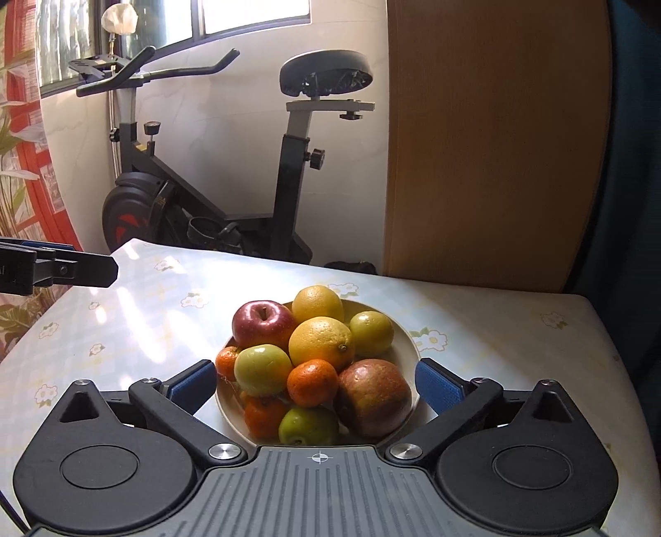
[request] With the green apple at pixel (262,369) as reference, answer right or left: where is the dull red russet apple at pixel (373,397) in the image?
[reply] Right
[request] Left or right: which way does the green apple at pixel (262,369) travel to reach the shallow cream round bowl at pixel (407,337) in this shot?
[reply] Right
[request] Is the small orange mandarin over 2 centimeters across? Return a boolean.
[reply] True
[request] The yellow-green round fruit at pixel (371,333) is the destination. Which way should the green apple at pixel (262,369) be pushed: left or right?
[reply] Right
